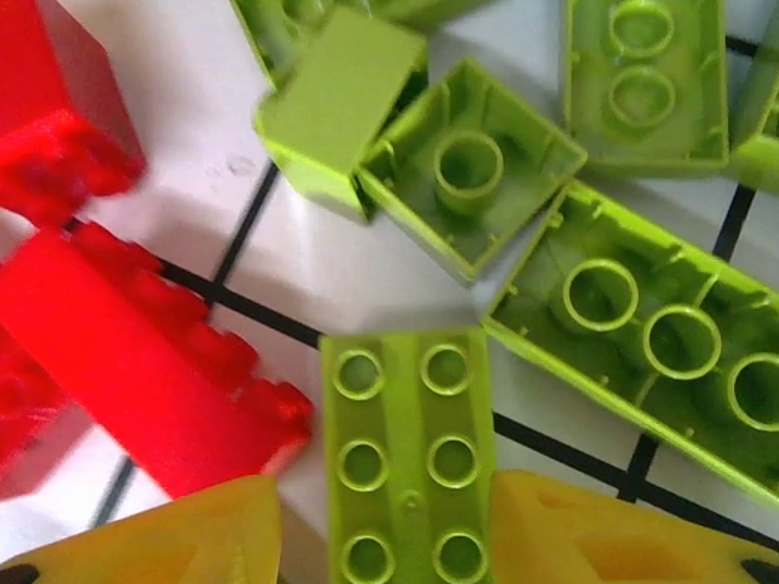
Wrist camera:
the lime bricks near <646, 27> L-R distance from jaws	0.057 meters right
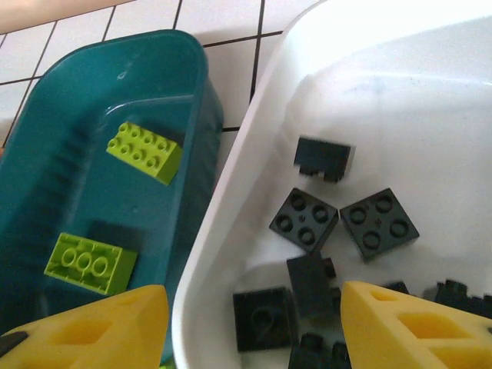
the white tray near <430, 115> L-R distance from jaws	0.123 meters right
